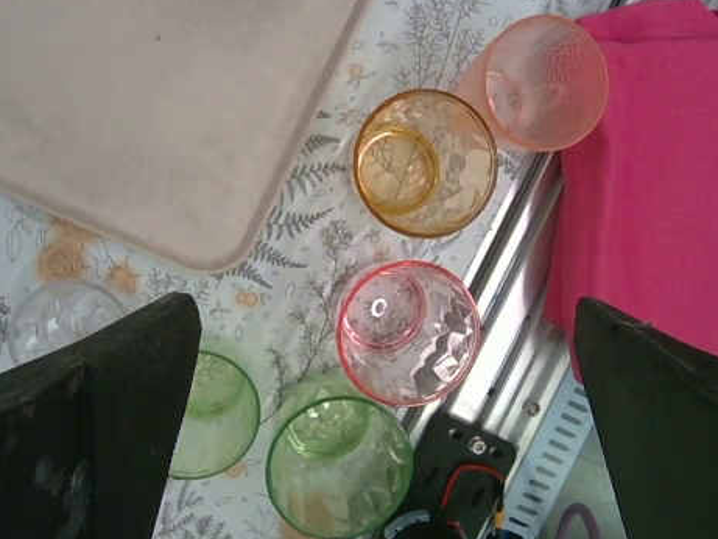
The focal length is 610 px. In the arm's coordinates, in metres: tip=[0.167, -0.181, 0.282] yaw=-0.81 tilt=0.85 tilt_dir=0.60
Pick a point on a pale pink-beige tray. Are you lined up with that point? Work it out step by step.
Pale pink-beige tray: at (150, 28)
Spot straight below the gripper: (316, 244)
Gap right in the picture ≈ -0.107 m
Gap up in the picture ≈ 0.141 m
Picture right, in the arm's axes = (cos(yaw), sin(yaw)) = (cos(-0.81), sin(-0.81)) = (0.689, -0.724)
Picture up, in the arm's axes = (-sin(yaw), cos(yaw)) = (0.724, 0.689)
Move = gap right × picture right + gap up × picture up = -0.107 × (0.689, -0.724) + 0.141 × (0.724, 0.689) = (0.028, 0.175) m
Goal = tip + move = (0.167, -0.181) + (0.028, 0.175) = (0.195, -0.006) m
Distance to move = √(0.028² + 0.175²) = 0.177 m
Lined up (within 0.02 m)? 0.177 ≥ 0.02, so no
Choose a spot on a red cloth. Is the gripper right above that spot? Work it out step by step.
Red cloth: at (682, 169)
Spot straight below the gripper: (316, 244)
Gap right in the picture ≈ 0.246 m
Gap up in the picture ≈ 0.053 m
Picture right, in the arm's axes = (cos(yaw), sin(yaw)) = (cos(-0.81), sin(-0.81)) = (0.689, -0.724)
Picture up, in the arm's axes = (-sin(yaw), cos(yaw)) = (0.724, 0.689)
Move = gap right × picture right + gap up × picture up = 0.246 × (0.689, -0.724) + 0.053 × (0.724, 0.689) = (0.208, -0.142) m
Goal = tip + move = (0.167, -0.181) + (0.208, -0.142) = (0.375, -0.323) m
Distance to move = √(0.208² + (-0.142)²) = 0.252 m
Lined up (within 0.02 m)? 0.252 ≥ 0.02, so no
